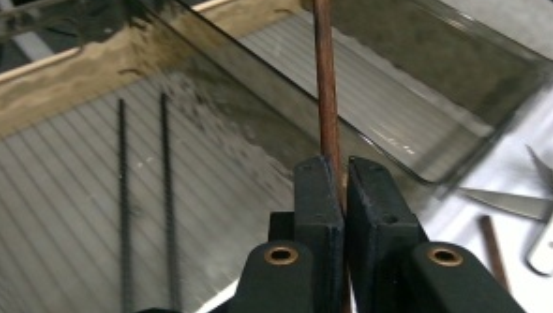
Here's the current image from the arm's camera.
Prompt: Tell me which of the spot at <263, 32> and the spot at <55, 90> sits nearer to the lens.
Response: the spot at <55, 90>

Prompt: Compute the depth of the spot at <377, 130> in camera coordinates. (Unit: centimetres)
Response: 33 cm

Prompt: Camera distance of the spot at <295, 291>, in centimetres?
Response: 6 cm

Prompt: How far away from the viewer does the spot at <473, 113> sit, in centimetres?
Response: 34 cm

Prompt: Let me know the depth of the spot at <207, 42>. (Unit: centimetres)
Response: 29 cm

